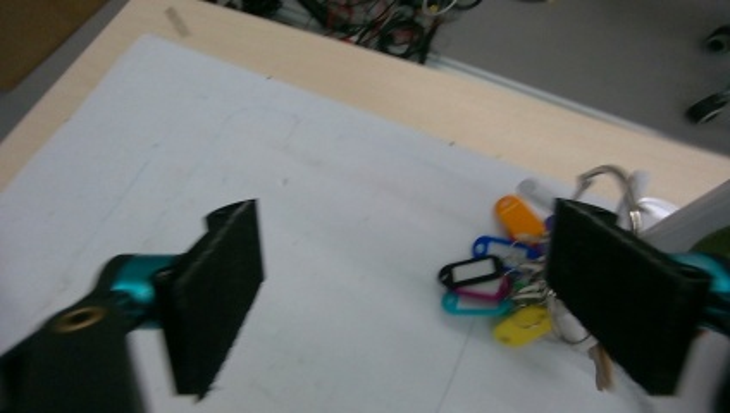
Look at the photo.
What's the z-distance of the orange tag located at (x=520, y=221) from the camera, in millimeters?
~274 millimeters.
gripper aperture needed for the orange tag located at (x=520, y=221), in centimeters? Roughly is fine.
~2 centimeters.
